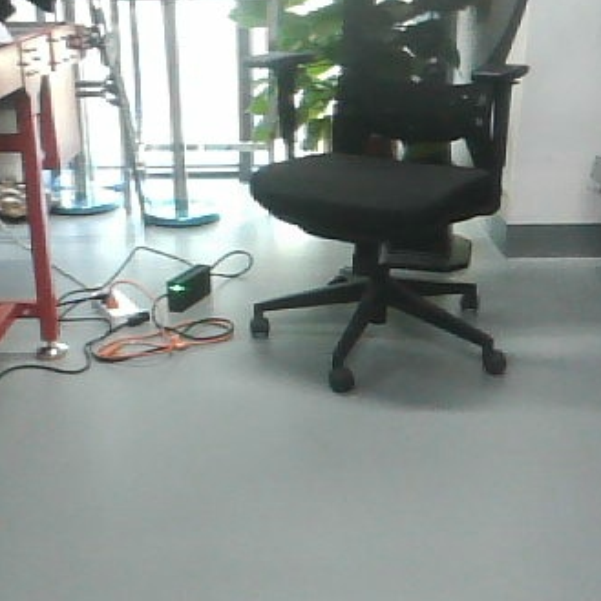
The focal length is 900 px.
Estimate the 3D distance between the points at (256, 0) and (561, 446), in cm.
210.7
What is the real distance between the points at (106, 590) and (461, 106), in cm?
147.8
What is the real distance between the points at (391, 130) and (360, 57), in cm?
21.8
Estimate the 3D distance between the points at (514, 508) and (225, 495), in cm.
55.3
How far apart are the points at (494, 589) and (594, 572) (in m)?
0.17
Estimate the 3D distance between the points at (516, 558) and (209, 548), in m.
0.54
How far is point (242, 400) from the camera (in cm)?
213.6
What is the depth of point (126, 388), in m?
2.20
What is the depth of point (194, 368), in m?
2.32
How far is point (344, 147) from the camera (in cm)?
242.3
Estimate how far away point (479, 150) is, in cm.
221.1
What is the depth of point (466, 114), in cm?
224.5
